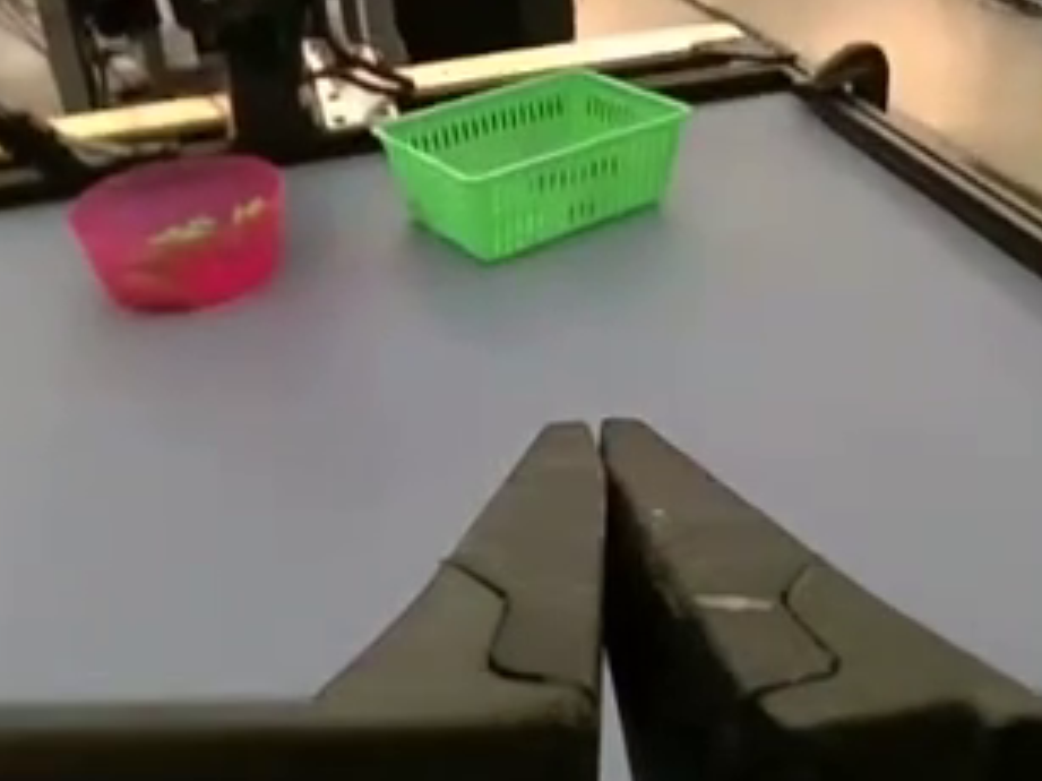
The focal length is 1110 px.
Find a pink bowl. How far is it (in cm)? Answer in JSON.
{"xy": [137, 215], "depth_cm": 64.2}
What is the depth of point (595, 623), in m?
0.07
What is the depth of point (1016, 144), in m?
2.64
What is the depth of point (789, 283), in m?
0.55
